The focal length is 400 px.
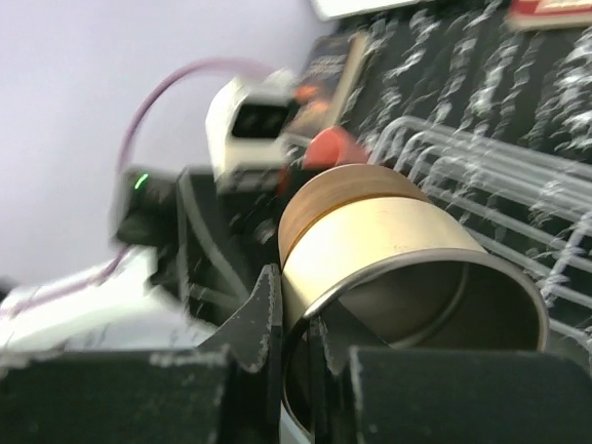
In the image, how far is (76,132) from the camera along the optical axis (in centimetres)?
67.7

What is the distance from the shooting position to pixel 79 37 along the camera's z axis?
63.4cm

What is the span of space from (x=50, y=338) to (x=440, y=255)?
43.9 centimetres

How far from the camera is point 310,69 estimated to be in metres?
0.809

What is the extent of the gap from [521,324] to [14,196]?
2.498ft

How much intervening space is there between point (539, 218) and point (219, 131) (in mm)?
367

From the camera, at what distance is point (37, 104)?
636mm

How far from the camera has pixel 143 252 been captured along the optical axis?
1.334ft

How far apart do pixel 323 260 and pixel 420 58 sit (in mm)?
613

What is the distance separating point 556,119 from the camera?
44.9 cm

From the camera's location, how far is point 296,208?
0.139 meters

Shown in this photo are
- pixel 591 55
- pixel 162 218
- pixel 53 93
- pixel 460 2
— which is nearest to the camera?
pixel 162 218

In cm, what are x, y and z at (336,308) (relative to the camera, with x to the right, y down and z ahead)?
(1.0, 2.2, 10.1)

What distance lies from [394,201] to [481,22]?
0.569 m

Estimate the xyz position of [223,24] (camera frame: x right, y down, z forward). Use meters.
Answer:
(-0.134, -0.364, 0.740)

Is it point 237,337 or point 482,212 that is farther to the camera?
point 482,212

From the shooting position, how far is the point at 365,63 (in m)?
0.721

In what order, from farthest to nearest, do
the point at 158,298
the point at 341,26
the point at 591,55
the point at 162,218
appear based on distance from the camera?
1. the point at 341,26
2. the point at 591,55
3. the point at 158,298
4. the point at 162,218

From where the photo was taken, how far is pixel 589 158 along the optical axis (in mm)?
414

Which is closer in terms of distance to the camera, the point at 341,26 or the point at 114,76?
the point at 114,76

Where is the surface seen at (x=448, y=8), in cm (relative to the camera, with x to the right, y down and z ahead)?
(23.3, -32.5, 60.5)

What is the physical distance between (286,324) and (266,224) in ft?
0.595
